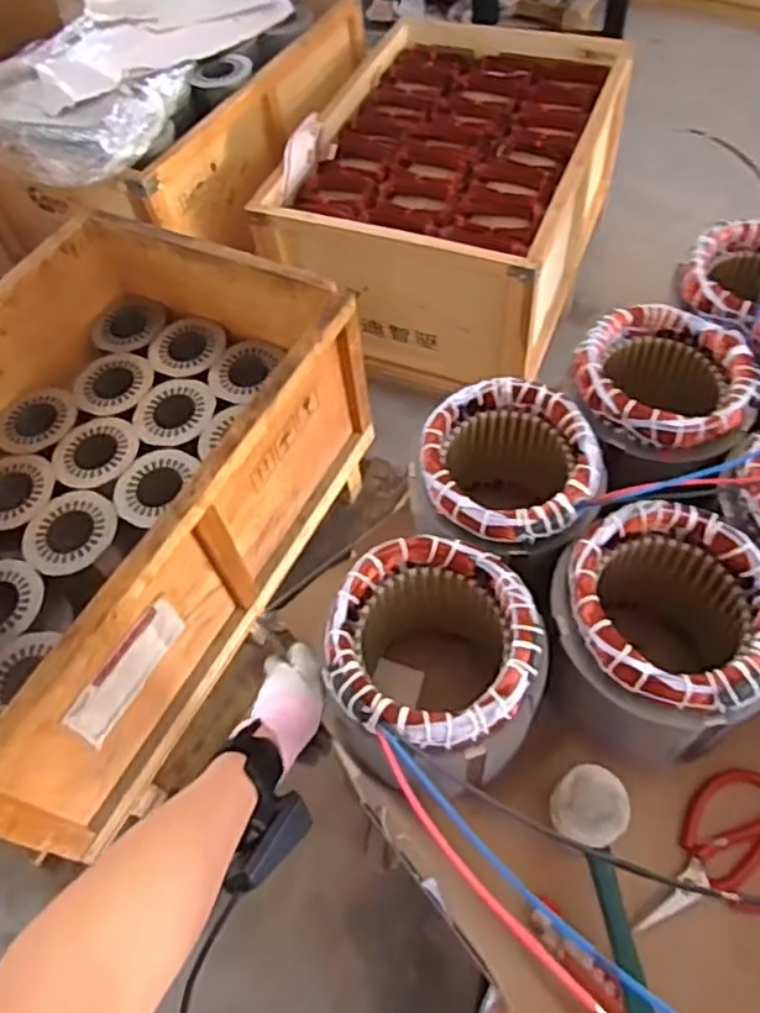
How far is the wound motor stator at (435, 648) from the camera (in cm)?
55.0
